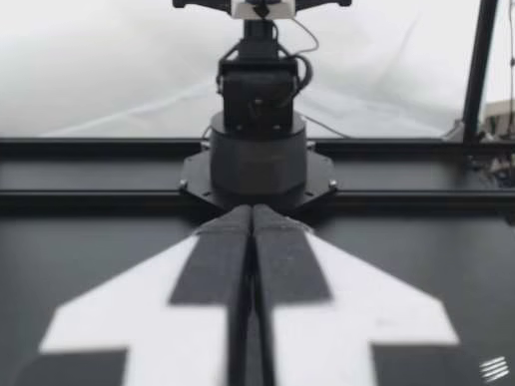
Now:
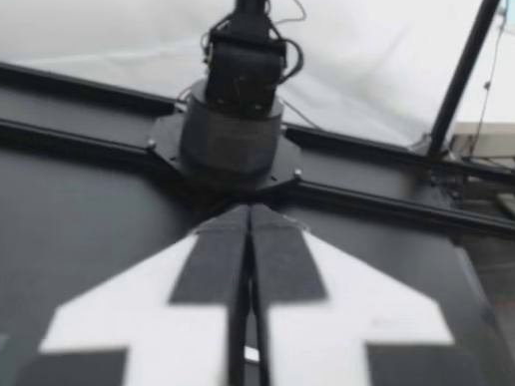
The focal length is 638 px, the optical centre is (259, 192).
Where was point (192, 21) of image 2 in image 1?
[203, 61]
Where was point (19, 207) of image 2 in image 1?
[65, 270]
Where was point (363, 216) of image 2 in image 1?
[409, 214]
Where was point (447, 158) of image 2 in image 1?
[485, 139]
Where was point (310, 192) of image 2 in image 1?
[350, 200]
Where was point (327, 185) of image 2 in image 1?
[366, 189]
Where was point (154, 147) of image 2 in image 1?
[186, 186]
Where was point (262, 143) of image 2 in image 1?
[291, 160]
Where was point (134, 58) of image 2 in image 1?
[155, 108]
